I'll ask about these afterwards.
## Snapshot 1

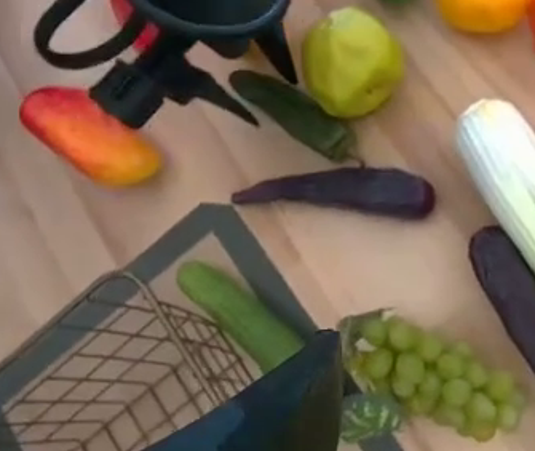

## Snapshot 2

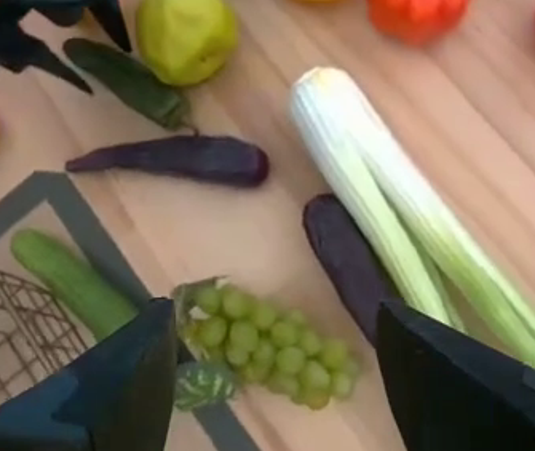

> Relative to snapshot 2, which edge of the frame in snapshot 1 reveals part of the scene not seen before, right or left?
left
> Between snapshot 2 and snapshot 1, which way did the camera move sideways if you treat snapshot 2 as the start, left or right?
left
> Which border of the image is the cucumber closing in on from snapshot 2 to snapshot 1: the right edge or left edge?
right edge
